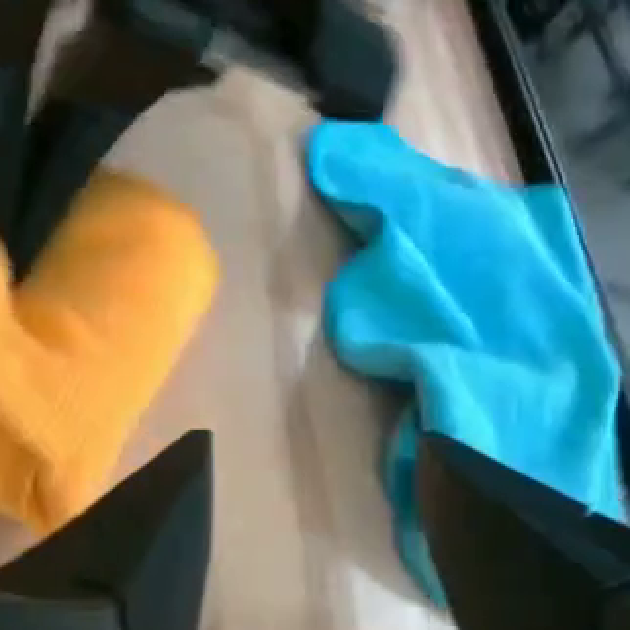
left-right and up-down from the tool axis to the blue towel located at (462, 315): 8.1 cm right, 3.7 cm down
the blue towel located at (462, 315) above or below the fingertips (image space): above
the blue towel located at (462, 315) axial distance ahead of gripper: 19.5 cm
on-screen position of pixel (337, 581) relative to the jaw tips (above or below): below
